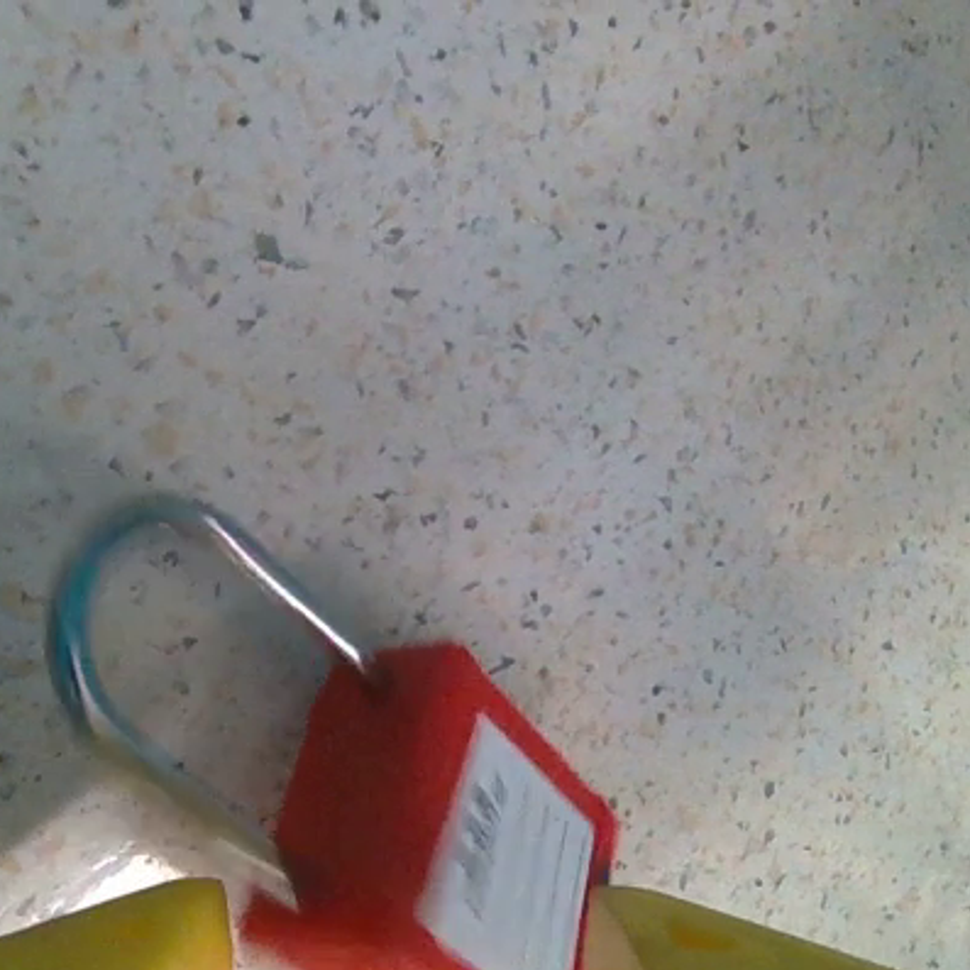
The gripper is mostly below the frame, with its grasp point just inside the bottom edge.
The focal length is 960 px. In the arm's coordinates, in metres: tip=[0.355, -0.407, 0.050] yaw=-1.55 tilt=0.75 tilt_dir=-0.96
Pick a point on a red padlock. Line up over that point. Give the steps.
Red padlock: at (431, 844)
Spot straight below the gripper: (311, 878)
Error right in the image ~ 0.011 m
Error up in the image ~ 0.004 m
Image right, in the arm's axes = (cos(yaw), sin(yaw)) = (cos(-1.55), sin(-1.55)) = (0.021, -1.000)
Image up, in the arm's axes = (-sin(yaw), cos(yaw)) = (1.000, 0.021)
Move = error right * image right + error up * image up = 0.011 * (0.021, -1.000) + 0.004 * (1.000, 0.021) = (0.004, -0.011) m
Goal = tip + move = (0.355, -0.407) + (0.004, -0.011) = (0.359, -0.418) m
Length of the move = sqrt(0.004**2 + (-0.011)**2) = 0.012 m
Lined up to begin with (within 0.02 m)? 0.012 < 0.02, so yes
